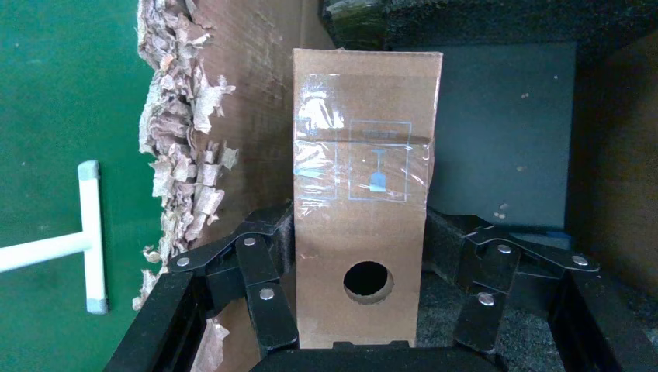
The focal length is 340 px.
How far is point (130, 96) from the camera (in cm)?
33.7
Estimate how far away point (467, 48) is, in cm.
30.1
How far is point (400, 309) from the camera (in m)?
0.146
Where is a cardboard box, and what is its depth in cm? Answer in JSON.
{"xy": [361, 155], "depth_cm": 13.7}
